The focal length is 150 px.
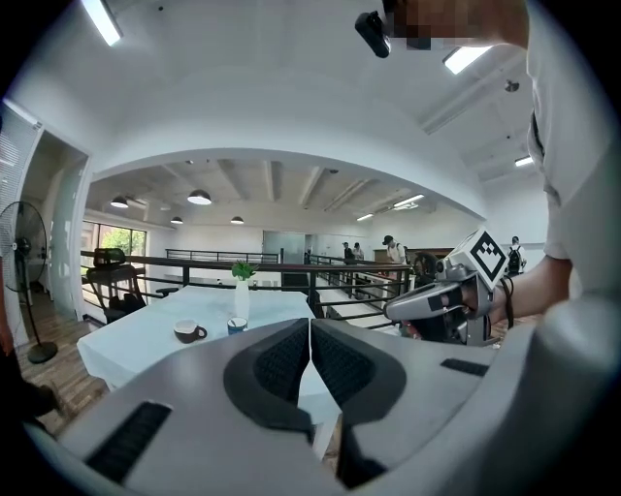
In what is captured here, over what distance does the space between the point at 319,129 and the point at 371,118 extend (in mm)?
880

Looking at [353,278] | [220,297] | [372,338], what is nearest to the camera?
[372,338]

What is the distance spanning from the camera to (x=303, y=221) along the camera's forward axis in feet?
18.508

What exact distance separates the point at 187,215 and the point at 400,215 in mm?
8470

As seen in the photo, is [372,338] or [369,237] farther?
[369,237]

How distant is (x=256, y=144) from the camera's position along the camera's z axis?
4.149ft

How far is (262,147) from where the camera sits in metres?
1.278

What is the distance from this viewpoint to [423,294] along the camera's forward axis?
0.562 feet

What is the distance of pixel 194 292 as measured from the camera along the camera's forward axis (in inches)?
37.12

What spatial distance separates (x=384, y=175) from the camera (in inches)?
64.87

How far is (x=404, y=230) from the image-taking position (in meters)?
5.010

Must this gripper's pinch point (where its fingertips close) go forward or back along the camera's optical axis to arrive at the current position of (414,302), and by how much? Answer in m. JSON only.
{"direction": "forward", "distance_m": 0.057}

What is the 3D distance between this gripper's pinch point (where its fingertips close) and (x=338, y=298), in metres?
3.594

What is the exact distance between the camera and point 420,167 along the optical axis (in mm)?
1750

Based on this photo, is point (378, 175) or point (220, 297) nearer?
point (220, 297)

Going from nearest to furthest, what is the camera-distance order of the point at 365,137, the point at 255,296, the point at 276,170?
the point at 255,296 < the point at 365,137 < the point at 276,170

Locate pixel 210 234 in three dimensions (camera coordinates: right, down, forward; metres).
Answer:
(-4.008, -0.506, 5.169)

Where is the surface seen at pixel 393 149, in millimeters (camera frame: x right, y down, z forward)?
(1143, -1355, 1636)

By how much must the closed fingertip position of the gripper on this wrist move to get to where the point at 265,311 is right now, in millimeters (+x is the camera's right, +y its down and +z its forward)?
(-278, 331, 704)

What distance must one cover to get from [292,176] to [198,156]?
11.816 feet

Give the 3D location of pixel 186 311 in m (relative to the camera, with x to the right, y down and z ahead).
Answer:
(-0.695, 0.361, 0.639)

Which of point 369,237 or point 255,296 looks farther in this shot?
point 369,237

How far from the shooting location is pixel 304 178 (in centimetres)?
463.8

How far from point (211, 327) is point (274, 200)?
17.676 ft

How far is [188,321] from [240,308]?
24.2 centimetres

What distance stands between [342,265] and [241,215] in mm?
5003

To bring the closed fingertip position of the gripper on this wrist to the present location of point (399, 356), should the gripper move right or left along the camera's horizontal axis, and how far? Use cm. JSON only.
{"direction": "right", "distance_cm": 3.1}
